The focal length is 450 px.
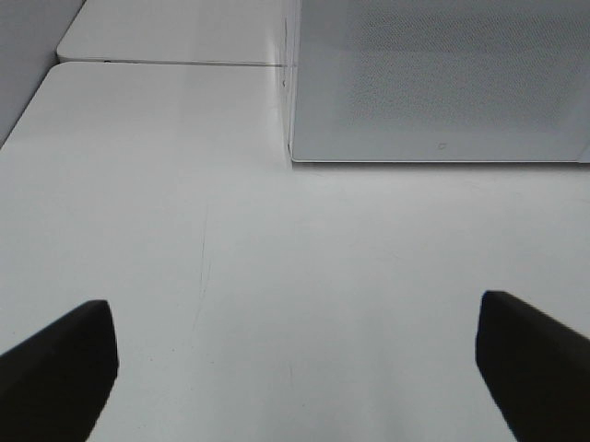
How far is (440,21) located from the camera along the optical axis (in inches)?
15.04

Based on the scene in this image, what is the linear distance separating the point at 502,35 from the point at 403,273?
8.75 inches

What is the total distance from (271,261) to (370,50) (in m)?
0.204

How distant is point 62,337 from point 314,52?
33.7cm

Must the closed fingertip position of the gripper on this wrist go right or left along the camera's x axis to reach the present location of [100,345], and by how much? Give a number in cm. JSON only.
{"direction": "left", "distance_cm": 4.7}

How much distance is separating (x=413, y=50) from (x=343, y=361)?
0.876 ft

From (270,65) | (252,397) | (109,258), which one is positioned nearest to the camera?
(252,397)

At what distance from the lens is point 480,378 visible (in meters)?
0.335

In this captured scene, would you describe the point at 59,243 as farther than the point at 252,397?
Yes

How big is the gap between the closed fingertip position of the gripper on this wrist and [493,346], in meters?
0.050

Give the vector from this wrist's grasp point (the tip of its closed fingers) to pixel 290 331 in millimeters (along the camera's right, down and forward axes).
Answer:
(-2, 71, 236)

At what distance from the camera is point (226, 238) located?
1.380ft

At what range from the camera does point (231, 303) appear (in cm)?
37.3

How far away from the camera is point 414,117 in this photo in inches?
17.77

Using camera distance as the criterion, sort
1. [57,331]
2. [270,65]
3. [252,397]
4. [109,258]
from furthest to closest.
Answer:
[270,65]
[109,258]
[252,397]
[57,331]

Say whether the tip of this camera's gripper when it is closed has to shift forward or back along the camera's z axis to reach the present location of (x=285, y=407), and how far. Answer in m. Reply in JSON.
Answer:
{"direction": "forward", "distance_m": 0.196}

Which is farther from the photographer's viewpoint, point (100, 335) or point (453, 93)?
point (453, 93)

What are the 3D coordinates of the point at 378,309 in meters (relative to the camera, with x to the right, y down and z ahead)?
(0.070, 0.089, 0.373)

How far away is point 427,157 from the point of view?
1.607ft

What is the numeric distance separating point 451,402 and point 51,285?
324 mm

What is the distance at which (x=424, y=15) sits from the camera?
377 millimetres

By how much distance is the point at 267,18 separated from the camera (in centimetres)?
75.8

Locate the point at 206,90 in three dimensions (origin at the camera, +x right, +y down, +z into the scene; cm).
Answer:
(-11.3, -14.4, 59.2)

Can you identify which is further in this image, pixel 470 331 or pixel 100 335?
pixel 470 331

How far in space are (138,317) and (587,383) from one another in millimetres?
336

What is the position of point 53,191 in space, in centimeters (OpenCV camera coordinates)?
(-24.0, -1.0, 45.8)

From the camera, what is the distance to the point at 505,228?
0.446m
